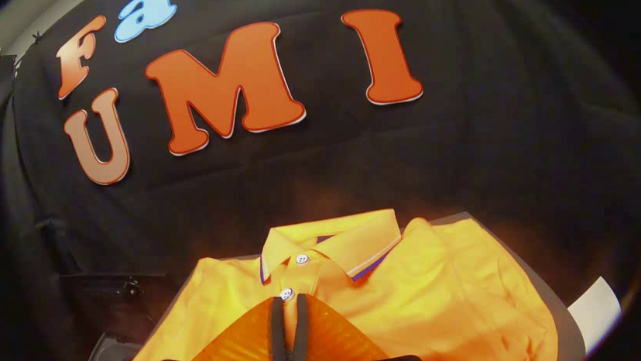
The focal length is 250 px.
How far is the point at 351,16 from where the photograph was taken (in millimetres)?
553

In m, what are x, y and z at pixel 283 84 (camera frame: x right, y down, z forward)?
(-0.086, -0.281, 0.595)

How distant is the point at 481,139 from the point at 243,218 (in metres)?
0.78

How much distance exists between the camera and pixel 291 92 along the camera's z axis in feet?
1.98

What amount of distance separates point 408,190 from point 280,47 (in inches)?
22.24

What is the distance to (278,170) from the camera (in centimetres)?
65.7

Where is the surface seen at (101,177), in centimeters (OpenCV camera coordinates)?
(-73.2, -3.1, 62.1)

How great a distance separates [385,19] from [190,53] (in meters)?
0.55

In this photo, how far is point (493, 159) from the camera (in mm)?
692

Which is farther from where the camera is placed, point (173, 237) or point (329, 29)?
point (173, 237)

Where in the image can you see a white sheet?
[596, 311]

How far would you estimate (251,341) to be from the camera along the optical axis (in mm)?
90

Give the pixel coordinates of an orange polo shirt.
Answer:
[453, 311]

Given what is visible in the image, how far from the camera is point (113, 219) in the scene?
67.1 centimetres

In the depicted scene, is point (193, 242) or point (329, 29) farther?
point (193, 242)

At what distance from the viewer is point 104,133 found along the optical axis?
22.95 inches

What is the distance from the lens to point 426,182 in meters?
0.70

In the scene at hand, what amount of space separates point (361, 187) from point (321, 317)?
58.2 cm
